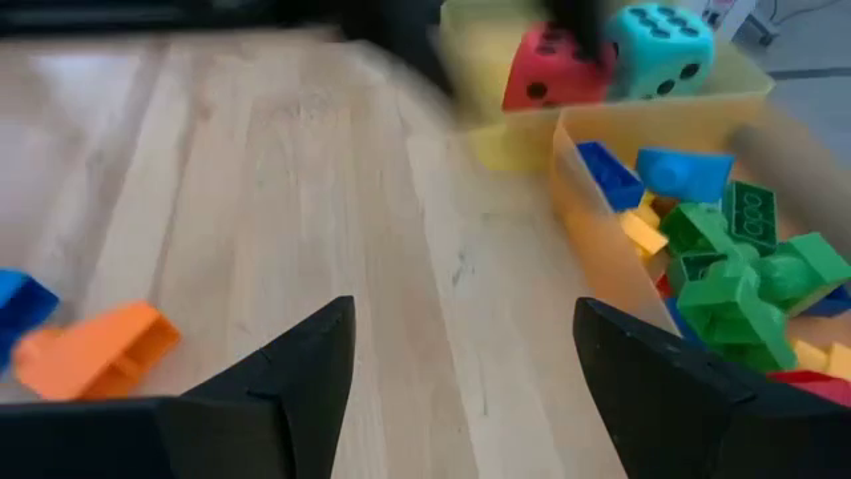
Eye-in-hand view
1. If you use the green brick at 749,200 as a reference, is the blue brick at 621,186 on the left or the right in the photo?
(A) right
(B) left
(B) left
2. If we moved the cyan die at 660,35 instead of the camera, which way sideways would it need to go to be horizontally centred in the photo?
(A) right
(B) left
(B) left
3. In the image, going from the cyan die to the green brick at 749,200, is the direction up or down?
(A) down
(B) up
(A) down
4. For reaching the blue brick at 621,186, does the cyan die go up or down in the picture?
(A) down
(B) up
(A) down
